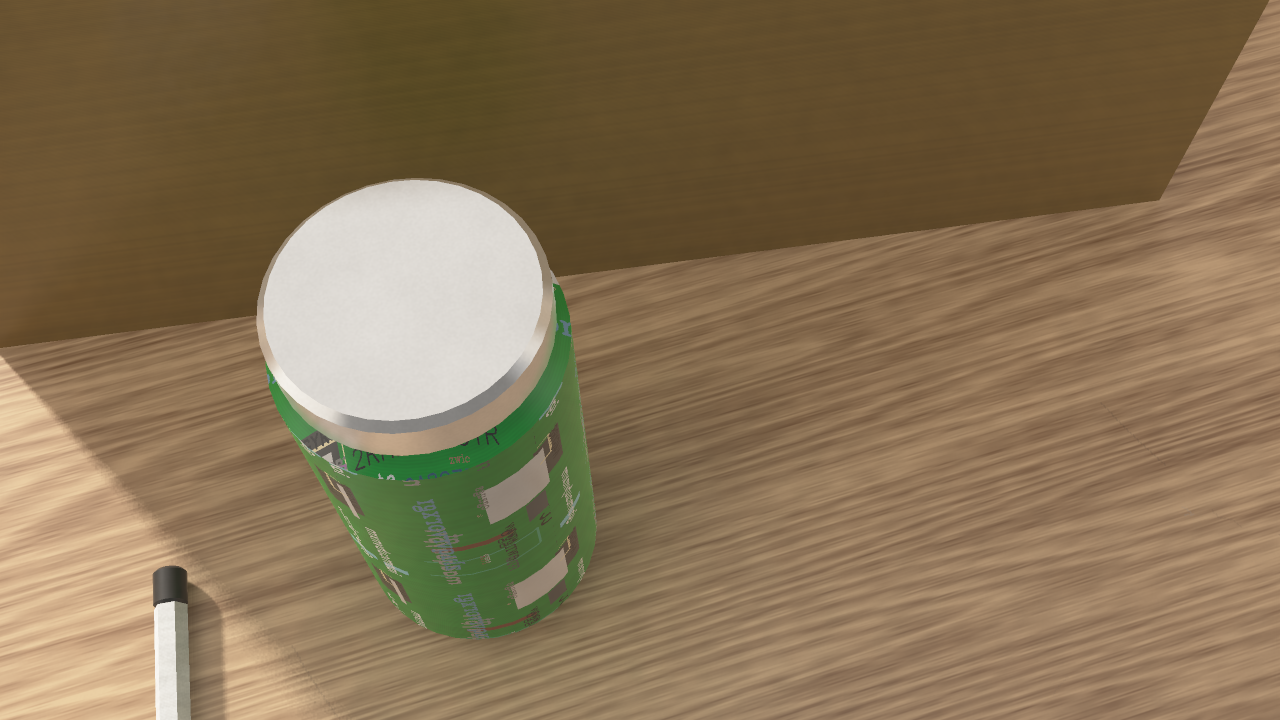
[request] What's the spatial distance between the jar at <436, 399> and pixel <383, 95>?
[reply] 12.3 cm
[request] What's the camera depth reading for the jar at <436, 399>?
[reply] 28.1 cm
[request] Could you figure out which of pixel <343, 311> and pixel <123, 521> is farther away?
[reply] Pixel <123, 521>
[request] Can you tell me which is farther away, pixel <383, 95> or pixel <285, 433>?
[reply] Pixel <285, 433>
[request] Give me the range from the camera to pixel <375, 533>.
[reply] 33.2 cm
